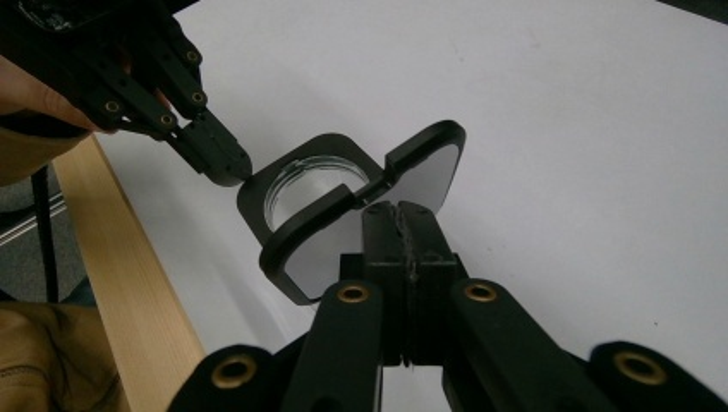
Query: Give the 3D distance separating point [258, 160] and point [491, 215]. Roughly is fine. Reply in plain English.
Result: It comes to 20 cm.
Query: Which lies at the greater depth: point [491, 215] or point [66, 24]? Reply in plain English.
Result: That would be point [491, 215].
Query: Say the depth of point [258, 160]. Roughly is fine. Reply in plain English.
Result: 32 cm from the camera.
Query: How far away from the viewer does point [423, 81] sit? Roughly is fine. Reply in plain English.
Result: It's roughly 35 cm from the lens.
Query: What distance separates point [265, 217] from the camera? Roughly is fine. Reply in plain English.
Result: It's roughly 19 cm from the lens.
Query: Can you measure point [292, 78] to point [66, 24]? Roughly is fine. Reply in plain English.
Result: 23 cm
Query: How far is point [459, 62] from where the picture was taken? Roughly is fine. Reply in plain English.
Result: Somewhere near 35 cm.
